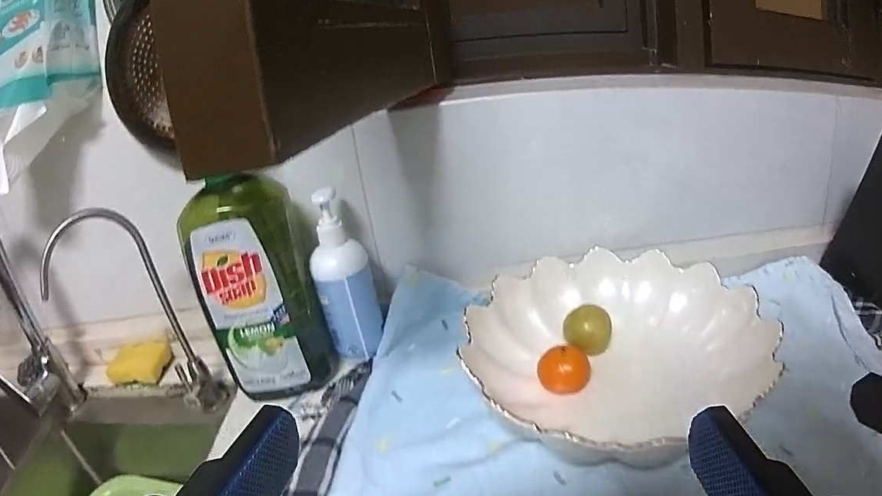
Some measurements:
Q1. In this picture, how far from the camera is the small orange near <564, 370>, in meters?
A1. ~0.399 meters

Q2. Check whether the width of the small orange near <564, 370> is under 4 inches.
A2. yes

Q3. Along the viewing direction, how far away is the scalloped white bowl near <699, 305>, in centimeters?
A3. ~45.3 centimeters

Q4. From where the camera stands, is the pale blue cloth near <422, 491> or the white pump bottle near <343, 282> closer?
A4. the pale blue cloth

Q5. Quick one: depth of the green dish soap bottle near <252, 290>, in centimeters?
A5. ~38.5 centimeters

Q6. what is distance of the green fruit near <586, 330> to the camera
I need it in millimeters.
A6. ~437 millimeters

